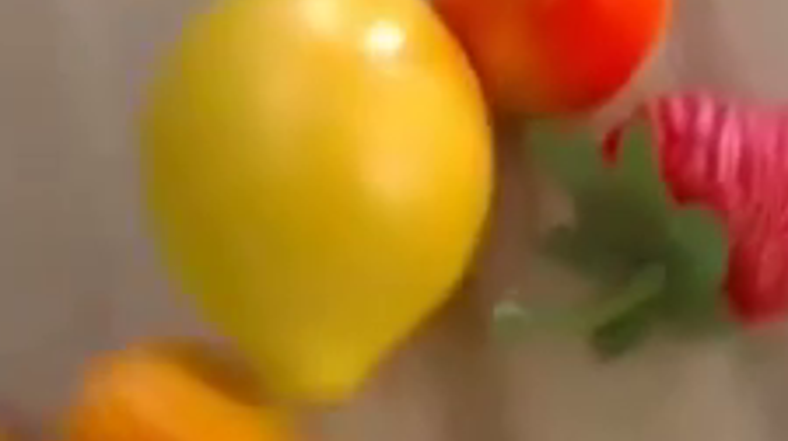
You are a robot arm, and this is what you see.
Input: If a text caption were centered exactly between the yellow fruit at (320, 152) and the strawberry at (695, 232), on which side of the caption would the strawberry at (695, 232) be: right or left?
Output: Right
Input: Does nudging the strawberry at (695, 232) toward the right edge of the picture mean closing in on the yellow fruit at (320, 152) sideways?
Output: No
